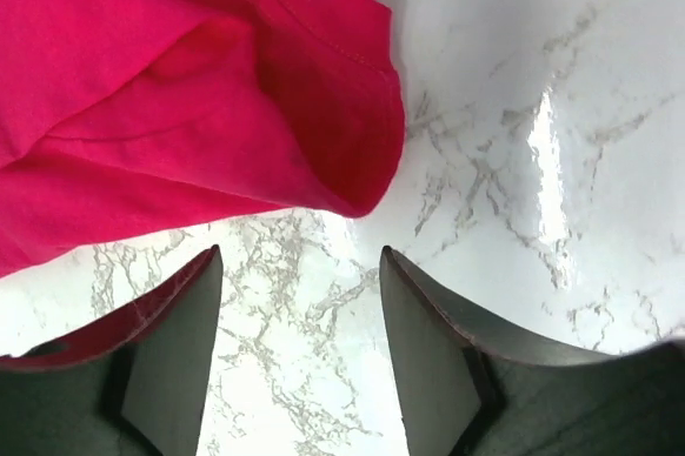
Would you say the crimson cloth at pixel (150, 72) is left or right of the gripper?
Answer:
left
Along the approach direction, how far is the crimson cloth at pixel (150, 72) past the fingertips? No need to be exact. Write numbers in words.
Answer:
seven centimetres
